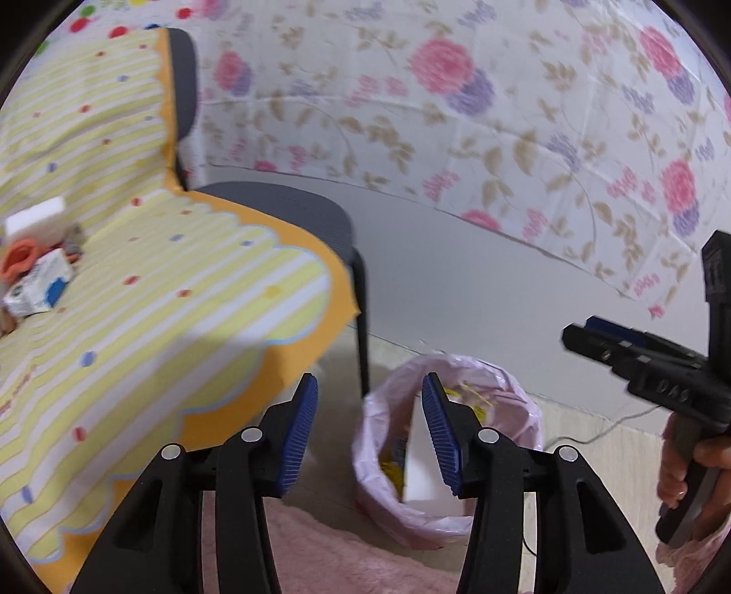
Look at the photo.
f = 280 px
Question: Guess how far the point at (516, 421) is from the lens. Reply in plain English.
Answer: That's 367 mm.

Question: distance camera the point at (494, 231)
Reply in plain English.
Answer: I'd say 475 mm.

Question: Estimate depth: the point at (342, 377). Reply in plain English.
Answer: Around 692 mm.

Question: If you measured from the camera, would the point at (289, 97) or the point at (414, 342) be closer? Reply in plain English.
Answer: The point at (289, 97) is the nearer one.

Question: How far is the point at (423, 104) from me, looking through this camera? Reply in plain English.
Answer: Maybe 376 mm.

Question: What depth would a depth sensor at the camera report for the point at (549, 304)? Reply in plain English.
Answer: It's roughly 509 mm from the lens.

